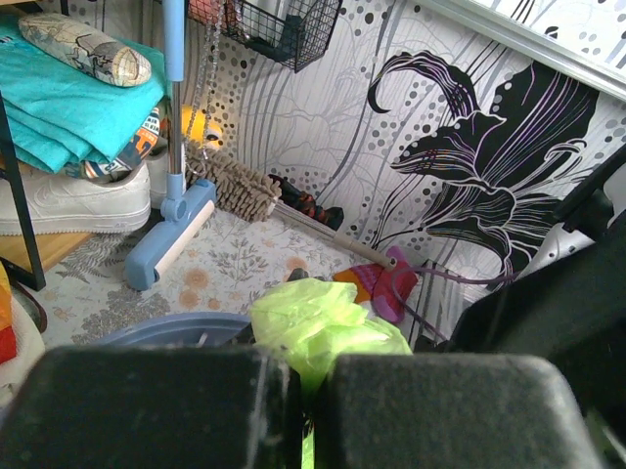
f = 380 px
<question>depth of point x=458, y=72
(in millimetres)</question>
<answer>About 620 millimetres.</answer>
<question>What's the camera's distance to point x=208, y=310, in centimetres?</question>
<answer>About 58.9 centimetres.</answer>
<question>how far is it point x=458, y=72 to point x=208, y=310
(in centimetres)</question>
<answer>About 55.6 centimetres.</answer>
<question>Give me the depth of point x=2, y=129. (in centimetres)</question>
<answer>About 35.5 centimetres.</answer>
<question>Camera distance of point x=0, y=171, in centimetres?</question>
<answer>About 38.2 centimetres.</answer>
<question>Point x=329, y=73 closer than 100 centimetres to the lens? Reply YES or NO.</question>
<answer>YES.</answer>
